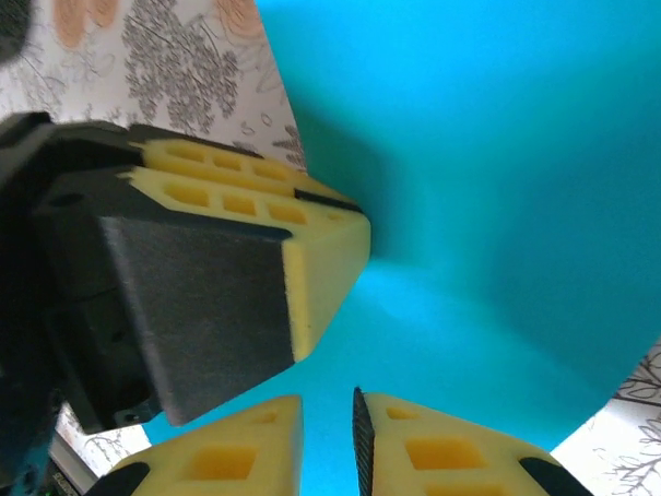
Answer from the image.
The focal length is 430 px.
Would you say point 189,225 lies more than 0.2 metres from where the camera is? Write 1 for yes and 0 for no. 0
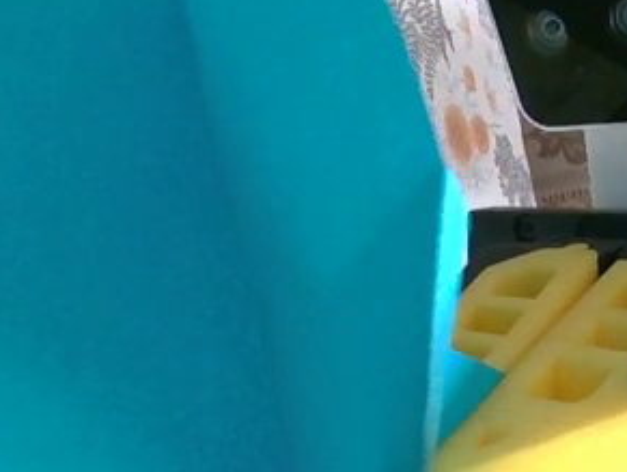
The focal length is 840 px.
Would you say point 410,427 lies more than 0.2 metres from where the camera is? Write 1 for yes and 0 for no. 0
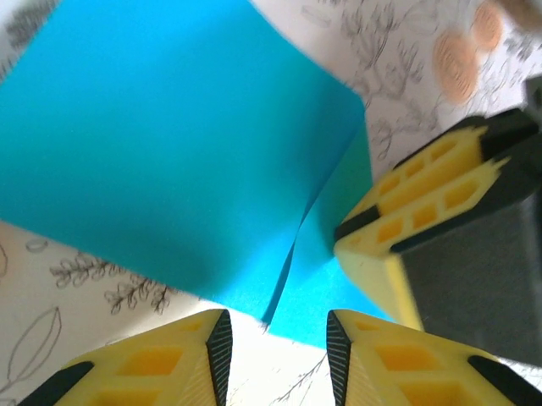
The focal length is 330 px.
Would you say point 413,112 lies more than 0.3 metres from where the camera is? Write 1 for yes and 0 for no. 0
